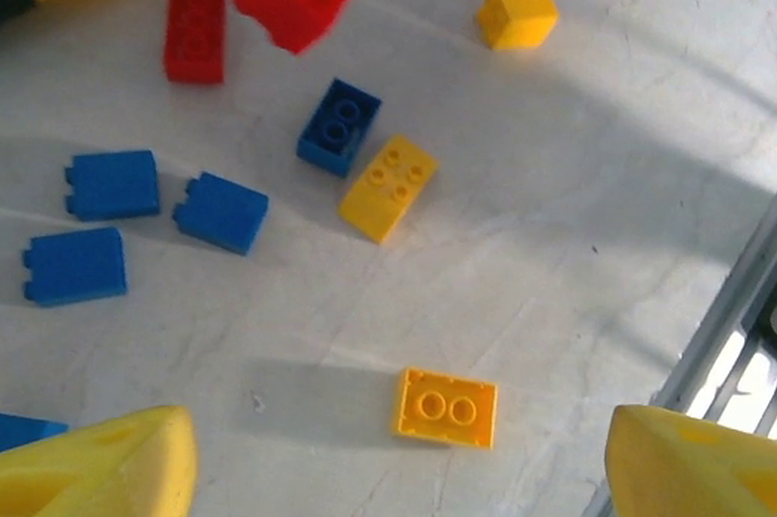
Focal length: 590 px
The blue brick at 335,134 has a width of 3.1cm.
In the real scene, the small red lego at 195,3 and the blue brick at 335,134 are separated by 11.3cm, point to point.
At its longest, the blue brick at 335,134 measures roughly 5.1cm.
